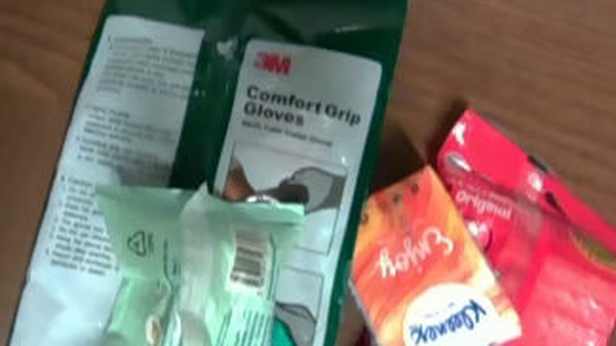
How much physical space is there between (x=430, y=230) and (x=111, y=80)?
0.151 meters

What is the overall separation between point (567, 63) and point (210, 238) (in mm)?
224

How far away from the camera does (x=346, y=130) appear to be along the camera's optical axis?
27.0cm

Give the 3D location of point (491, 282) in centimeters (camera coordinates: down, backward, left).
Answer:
(4.1, -24.0, -6.8)

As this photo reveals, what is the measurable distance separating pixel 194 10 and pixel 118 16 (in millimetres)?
36

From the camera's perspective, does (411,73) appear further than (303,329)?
Yes

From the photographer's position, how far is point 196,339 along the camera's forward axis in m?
0.218

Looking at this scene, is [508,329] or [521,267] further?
[521,267]

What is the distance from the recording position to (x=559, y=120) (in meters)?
0.335

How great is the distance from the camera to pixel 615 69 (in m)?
0.351

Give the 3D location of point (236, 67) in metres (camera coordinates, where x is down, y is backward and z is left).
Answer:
(-0.046, -0.270, 0.032)

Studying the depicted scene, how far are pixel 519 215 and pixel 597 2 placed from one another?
153 mm

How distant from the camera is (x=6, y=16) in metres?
0.276

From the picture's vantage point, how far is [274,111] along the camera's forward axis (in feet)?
0.876

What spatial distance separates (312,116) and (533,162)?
112 millimetres

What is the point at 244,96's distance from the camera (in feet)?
0.877

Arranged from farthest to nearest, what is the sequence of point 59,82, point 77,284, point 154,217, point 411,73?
point 411,73 > point 59,82 > point 77,284 > point 154,217

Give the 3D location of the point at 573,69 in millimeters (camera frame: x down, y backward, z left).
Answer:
(-55, -344, -139)

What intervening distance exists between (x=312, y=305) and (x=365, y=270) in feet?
0.087

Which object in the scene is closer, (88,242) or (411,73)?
(88,242)

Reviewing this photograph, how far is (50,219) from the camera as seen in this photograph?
0.254 meters

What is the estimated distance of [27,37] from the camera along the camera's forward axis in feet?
0.907

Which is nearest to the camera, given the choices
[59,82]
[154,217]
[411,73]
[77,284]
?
[154,217]
